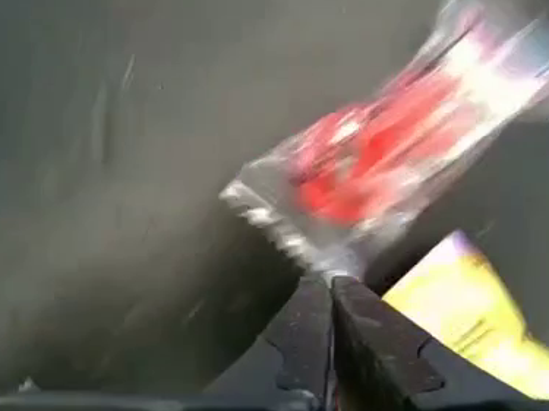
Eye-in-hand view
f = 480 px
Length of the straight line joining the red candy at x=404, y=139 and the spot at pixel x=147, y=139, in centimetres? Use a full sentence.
Measured in 3D, the distance from the red candy at x=404, y=139 to the spot at pixel x=147, y=139 is 6.2 centimetres.
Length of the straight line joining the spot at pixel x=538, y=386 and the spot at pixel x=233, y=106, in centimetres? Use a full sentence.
Measured in 3D, the distance from the spot at pixel x=538, y=386 to the spot at pixel x=233, y=106 is 9.8 centimetres.
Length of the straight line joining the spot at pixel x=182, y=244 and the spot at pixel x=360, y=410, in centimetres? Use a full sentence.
Measured in 3D, the distance from the spot at pixel x=182, y=244 to the spot at pixel x=360, y=410 is 5.8 centimetres.
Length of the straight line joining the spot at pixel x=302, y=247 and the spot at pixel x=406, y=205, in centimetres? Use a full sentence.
Measured in 3D, the distance from the spot at pixel x=302, y=247 to the spot at pixel x=406, y=205 is 2.7 centimetres.
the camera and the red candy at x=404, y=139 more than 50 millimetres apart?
Yes
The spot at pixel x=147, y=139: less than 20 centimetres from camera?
Yes
